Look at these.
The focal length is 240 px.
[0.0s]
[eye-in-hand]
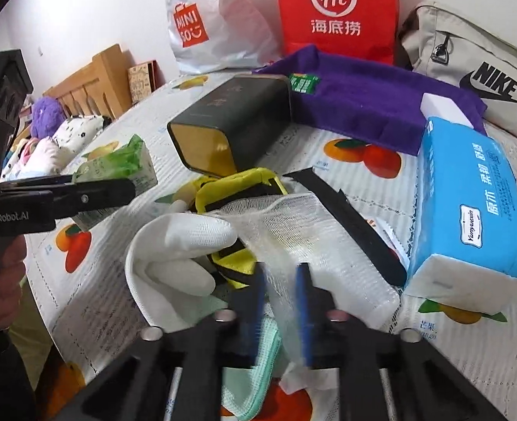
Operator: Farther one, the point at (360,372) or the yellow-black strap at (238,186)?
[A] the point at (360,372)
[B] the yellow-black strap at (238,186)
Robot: B
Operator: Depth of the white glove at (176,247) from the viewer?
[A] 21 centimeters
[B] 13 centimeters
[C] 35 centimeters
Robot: B
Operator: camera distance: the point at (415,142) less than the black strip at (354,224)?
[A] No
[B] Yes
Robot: A
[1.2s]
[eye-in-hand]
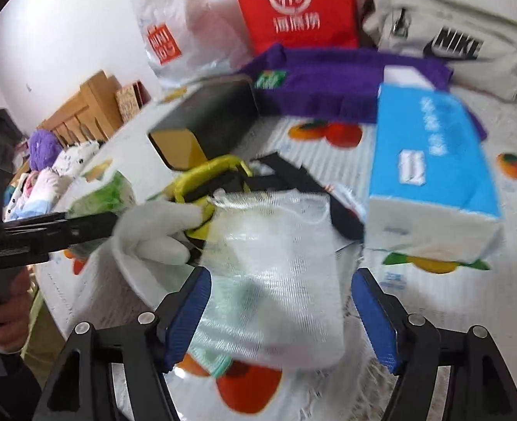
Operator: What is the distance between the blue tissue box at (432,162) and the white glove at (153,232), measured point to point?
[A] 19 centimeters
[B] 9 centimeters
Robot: A
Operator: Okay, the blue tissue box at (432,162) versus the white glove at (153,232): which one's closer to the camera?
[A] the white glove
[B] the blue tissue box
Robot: B
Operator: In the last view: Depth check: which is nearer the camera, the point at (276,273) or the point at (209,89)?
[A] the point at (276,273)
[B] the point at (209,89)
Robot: A
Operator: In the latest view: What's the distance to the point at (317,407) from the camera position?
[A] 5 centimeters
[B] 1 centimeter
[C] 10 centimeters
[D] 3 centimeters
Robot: C
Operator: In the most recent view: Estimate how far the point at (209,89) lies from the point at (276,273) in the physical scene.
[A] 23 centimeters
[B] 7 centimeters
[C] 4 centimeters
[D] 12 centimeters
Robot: A
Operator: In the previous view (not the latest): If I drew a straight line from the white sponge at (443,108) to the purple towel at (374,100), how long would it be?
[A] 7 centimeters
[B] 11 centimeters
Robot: B
